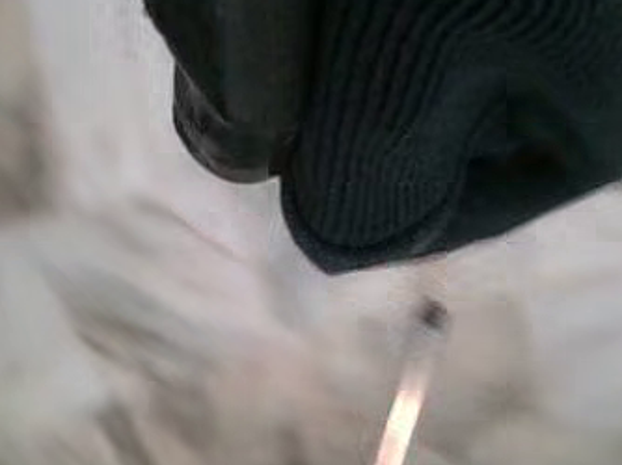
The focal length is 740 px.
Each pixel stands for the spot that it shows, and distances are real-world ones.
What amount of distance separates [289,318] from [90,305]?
0.953 ft

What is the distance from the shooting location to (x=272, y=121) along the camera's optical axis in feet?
0.249

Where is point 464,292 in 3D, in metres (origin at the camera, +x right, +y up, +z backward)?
(0.198, -0.079, -0.972)

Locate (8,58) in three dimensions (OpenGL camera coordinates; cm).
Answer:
(-36.4, 20.9, -86.6)

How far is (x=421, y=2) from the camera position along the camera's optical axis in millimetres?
62

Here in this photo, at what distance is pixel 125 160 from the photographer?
36.18 inches

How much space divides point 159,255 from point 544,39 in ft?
3.115

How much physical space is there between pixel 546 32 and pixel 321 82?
0.81 inches

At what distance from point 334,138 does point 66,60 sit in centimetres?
86.1

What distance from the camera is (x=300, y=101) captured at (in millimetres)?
74

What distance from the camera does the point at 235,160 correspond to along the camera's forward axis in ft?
0.272

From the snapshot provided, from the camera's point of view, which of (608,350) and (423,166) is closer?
(423,166)

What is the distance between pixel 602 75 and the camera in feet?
0.244

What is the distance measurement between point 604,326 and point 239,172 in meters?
0.982

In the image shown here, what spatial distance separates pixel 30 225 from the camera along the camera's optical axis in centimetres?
98.7

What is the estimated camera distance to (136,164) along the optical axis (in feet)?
3.020

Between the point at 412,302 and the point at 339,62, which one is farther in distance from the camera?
the point at 412,302

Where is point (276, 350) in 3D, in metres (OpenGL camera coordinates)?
(-0.050, -0.170, -1.058)

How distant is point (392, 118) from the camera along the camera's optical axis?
71 millimetres

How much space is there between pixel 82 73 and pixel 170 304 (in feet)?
1.127

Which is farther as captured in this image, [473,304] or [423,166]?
[473,304]
